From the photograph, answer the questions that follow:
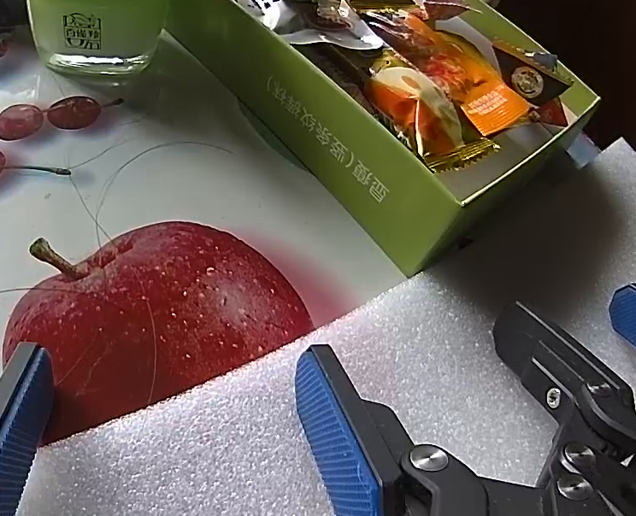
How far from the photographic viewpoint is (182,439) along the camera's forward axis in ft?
0.368

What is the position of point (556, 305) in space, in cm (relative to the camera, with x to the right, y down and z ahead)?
(8.8, 1.8, 17.7)

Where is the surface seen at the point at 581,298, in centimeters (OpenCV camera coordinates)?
(10.2, 1.6, 18.3)

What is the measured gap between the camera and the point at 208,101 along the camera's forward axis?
18.9cm

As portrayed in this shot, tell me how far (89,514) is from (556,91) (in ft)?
0.740

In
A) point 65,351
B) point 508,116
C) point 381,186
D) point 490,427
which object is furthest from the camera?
point 508,116

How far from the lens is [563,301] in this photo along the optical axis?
0.179 metres

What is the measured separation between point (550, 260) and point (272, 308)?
0.111 metres

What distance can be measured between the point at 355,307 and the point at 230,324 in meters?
0.038

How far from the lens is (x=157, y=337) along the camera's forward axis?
13.1 centimetres

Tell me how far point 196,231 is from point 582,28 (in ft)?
2.939

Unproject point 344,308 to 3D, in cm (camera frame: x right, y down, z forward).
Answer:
(0.8, 1.5, 15.5)

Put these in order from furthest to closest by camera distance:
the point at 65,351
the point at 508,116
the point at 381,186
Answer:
the point at 508,116
the point at 381,186
the point at 65,351

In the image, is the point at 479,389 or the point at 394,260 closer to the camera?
the point at 479,389

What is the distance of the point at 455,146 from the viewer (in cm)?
18.4

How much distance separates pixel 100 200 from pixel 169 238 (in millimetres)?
25

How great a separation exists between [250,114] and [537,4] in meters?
0.846

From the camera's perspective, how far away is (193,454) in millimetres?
111

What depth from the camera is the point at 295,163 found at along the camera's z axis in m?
0.184

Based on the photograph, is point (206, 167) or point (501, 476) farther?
point (206, 167)

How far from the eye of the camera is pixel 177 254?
147mm

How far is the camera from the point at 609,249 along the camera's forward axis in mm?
206
